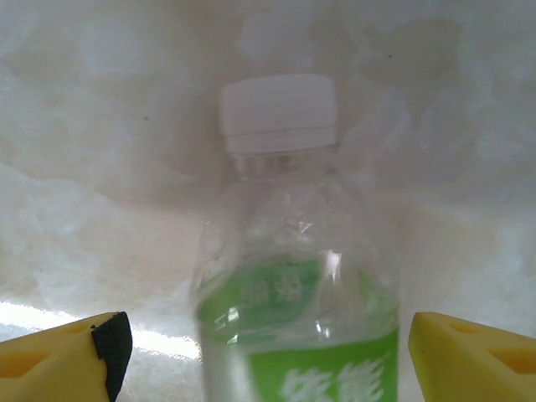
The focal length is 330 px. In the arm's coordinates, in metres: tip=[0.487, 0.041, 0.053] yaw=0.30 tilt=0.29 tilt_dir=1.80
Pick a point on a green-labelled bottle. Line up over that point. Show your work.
Green-labelled bottle: pixel (293, 327)
Spot straight below the gripper: (268, 303)
Gap right in the picture ≈ 0.008 m
Gap up in the picture ≈ -0.007 m
Picture right, in the arm's axes = (cos(yaw), sin(yaw)) = (cos(0.30), sin(0.30)) = (0.955, 0.296)
Picture up, in the arm's axes = (-sin(yaw), cos(yaw)) = (-0.296, 0.955)
Move = gap right × picture right + gap up × picture up = 0.008 × (0.955, 0.296) + (-0.007) × (-0.296, 0.955) = (0.010, -0.004) m
Goal = tip + move = (0.487, 0.041) + (0.010, -0.004) = (0.497, 0.037) m
Distance to move = √(0.010² + (-0.004)²) = 0.011 m
Lined up already (within 0.02 m)? 0.011 < 0.02, so yes
